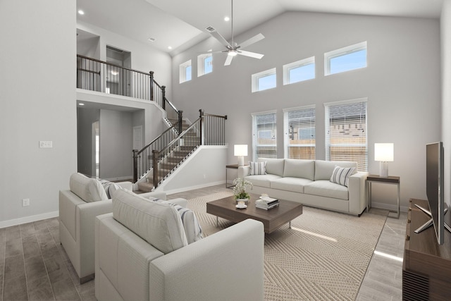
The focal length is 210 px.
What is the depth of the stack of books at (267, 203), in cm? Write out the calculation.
Opposite edges: (255, 200), (277, 205)
True size ≈ 33.3 cm
Size in pixels = sqrt((277 - 255)^2 + (205 - 200)^2) = 23 px
Distance from the camera = focal length * true size / size in pixels = 210 * 33.3 / 23 = 304.0 cm
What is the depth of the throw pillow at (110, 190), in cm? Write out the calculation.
Opposite edges: (99, 179), (113, 192)
True size ≈ 22.7 cm
Size in pixels = sqrt((113 - 99)^2 + (192 - 179)^2) = 19 px
Distance from the camera = focal length * true size / size in pixels = 210 * 22.7 / 19 = 250.9 cm
